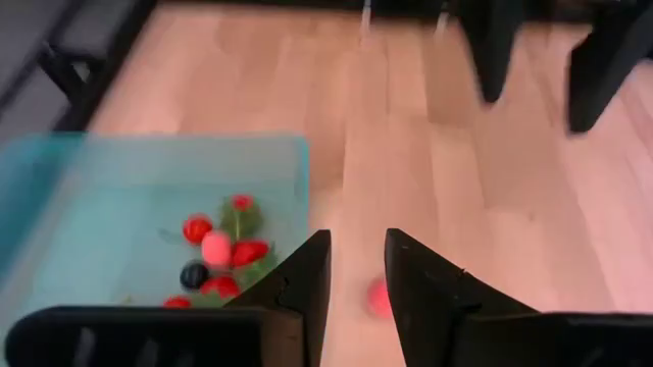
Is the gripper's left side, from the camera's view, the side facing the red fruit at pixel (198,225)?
Yes.

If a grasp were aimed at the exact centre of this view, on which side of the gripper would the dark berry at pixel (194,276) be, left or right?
Left.

